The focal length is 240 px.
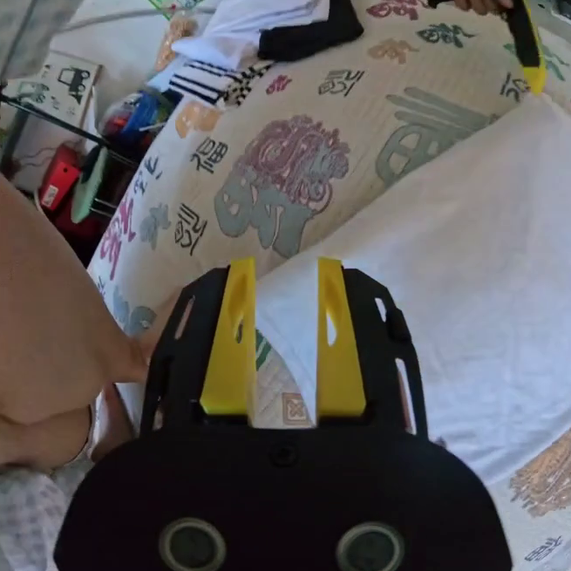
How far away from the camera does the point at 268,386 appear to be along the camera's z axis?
27.4cm

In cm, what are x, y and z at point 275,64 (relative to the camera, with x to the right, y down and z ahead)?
(-2.1, -43.3, 35.8)

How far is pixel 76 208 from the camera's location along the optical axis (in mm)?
870

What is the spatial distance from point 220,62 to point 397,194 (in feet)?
1.512

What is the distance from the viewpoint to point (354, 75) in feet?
0.879

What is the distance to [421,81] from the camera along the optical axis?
0.222 metres

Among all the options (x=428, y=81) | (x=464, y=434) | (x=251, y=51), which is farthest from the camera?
(x=251, y=51)

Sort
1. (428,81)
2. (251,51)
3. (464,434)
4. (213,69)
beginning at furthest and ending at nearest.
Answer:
(213,69), (251,51), (428,81), (464,434)

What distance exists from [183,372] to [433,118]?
0.339 meters

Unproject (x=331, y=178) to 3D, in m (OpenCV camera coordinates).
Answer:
(0.055, -0.127, 0.269)

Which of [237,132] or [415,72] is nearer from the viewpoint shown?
[415,72]

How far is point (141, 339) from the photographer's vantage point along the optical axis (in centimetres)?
37.4

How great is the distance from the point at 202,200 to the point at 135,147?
1.092m

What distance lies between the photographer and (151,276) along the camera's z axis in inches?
17.03

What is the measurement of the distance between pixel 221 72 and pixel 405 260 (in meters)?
0.514

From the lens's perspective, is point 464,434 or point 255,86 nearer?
point 464,434

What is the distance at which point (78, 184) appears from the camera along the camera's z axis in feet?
2.930

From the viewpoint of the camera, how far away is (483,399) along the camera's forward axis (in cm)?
15.4

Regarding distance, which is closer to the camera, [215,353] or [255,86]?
[215,353]

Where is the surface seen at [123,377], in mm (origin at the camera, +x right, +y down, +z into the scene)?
(-251, 146, 319)

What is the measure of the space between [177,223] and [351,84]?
366 mm

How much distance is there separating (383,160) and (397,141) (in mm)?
32

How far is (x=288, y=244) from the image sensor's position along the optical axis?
28.9cm
